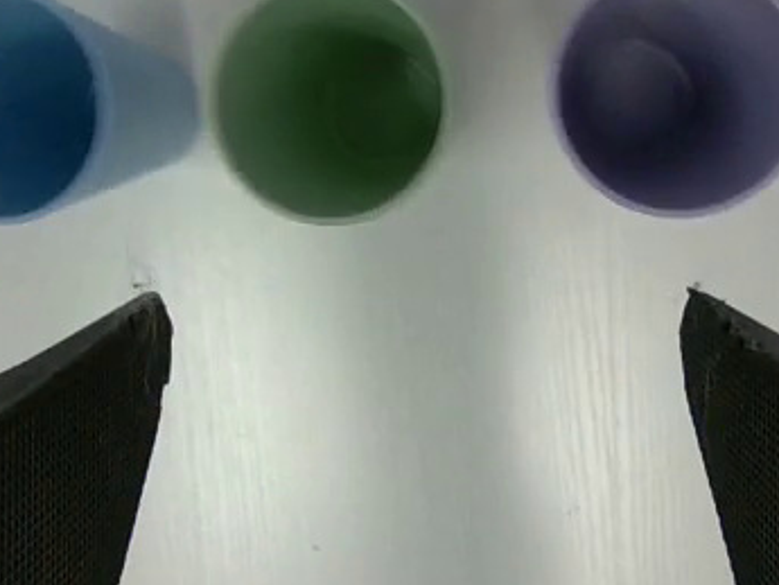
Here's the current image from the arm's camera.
On which side, left or right, of the fingers is the lilac cup near (685, 66)? Answer: right
Robot, how far forward along the gripper's pointing direction is the green cup near (328, 77) from your fingertips? Answer: approx. 232 mm
Identify whether the green cup near (328, 77) is left or right of the gripper in the image. Answer: left
How far is the blue cup near (25, 109) displaced sideways from the gripper fingers? Answer: 178 mm to the left
